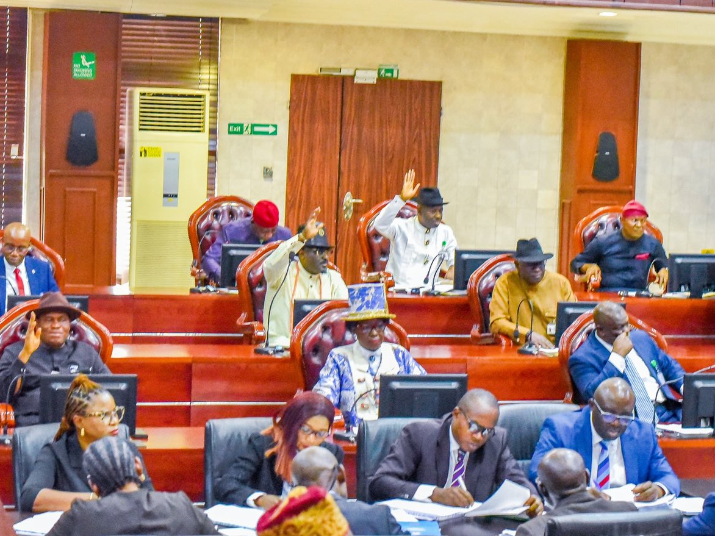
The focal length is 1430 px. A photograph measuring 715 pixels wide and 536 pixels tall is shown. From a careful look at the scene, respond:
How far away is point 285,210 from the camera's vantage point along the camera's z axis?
12505mm

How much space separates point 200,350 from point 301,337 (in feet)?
2.66

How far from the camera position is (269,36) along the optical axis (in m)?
12.3

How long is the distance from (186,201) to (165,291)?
2.83 meters

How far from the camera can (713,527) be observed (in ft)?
16.0

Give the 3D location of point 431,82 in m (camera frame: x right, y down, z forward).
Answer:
(0.65, -1.65, 12.80)

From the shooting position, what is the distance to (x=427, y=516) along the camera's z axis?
530 cm

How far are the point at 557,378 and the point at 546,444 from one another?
7.27 feet

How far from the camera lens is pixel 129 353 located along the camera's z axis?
789 centimetres

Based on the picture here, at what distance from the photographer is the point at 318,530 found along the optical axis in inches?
95.3

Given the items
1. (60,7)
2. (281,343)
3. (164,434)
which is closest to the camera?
(164,434)

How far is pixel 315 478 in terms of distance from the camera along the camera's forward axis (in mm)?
4578

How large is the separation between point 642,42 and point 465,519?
882 cm

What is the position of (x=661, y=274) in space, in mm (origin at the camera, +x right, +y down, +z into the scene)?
(2070, 42, 9956)

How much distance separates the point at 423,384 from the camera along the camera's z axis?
6324 mm

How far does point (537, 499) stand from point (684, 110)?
8809 millimetres

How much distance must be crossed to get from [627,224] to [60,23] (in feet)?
15.5

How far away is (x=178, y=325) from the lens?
29.5 feet

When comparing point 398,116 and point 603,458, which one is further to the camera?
point 398,116

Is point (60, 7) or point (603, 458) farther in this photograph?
point (60, 7)

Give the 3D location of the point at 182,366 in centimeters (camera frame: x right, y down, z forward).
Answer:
(-96, 54, 779)

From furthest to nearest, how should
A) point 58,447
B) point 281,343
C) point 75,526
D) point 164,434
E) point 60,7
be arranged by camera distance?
point 60,7
point 281,343
point 164,434
point 58,447
point 75,526

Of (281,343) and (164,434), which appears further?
(281,343)
